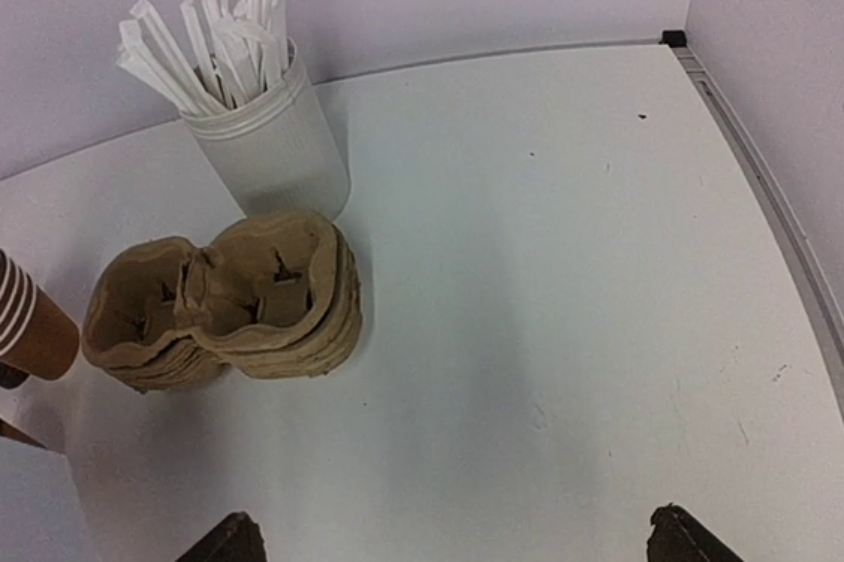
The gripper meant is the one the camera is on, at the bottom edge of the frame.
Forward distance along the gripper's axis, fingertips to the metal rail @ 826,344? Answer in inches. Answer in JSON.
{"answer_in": 9.1}
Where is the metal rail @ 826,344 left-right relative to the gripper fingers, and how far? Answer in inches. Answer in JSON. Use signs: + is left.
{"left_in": -12.4}
